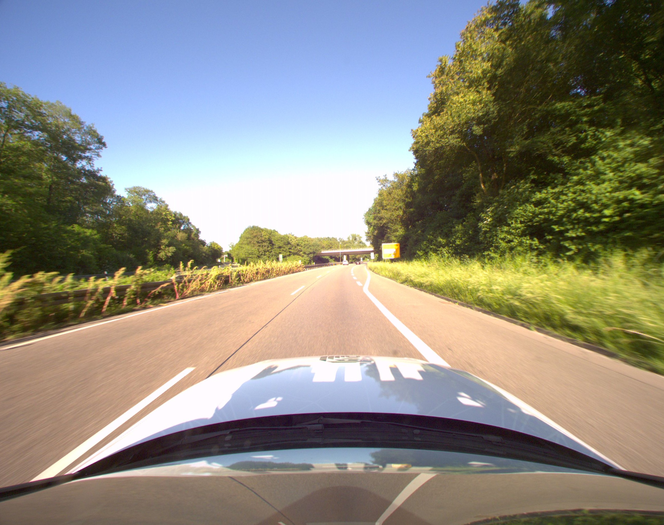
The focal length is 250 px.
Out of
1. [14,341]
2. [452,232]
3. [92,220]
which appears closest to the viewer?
[14,341]

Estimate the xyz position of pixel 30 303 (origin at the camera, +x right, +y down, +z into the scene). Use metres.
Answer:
(-6.48, 0.88, 5.26)

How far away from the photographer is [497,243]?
13877 millimetres

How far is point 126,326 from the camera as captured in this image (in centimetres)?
536

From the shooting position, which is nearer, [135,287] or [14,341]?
[14,341]

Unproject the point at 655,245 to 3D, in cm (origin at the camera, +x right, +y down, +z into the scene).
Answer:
(866, -43, 674)

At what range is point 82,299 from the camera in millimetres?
6988

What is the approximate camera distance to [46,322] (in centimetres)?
556

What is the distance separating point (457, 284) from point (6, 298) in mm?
12132

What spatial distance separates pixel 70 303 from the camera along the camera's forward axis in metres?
6.52

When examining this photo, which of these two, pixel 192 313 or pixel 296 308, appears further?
pixel 296 308

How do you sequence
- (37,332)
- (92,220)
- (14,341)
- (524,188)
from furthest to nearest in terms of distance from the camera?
(92,220) → (524,188) → (37,332) → (14,341)

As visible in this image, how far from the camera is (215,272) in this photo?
12471mm

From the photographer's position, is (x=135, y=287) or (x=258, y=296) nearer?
(x=135, y=287)

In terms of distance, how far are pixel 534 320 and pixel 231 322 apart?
7082mm

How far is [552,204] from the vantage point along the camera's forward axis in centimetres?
1025

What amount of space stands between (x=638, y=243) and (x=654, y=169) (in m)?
1.97

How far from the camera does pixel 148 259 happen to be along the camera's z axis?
50407mm

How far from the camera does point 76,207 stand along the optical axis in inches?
1614

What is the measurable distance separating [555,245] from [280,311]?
10825 millimetres

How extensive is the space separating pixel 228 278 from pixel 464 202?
19980mm

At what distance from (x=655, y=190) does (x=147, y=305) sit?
15.0 metres

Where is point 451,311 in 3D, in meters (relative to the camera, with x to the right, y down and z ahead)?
(3.40, 1.46, 7.36)
